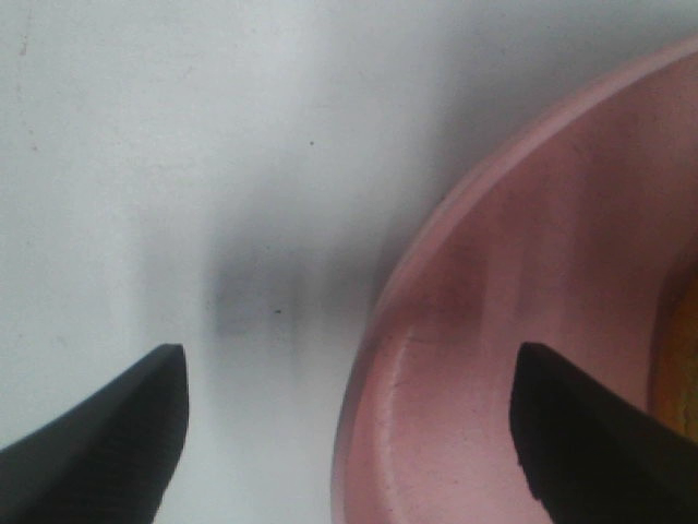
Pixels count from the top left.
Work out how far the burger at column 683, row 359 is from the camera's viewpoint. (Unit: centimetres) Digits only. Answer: 13.5
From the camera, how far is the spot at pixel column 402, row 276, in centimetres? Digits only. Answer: 13.9
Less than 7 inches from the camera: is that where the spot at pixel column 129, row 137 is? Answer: Yes
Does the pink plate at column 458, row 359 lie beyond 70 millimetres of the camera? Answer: Yes
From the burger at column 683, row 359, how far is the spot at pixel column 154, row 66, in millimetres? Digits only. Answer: 145
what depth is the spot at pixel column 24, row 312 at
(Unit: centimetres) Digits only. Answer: 13.9
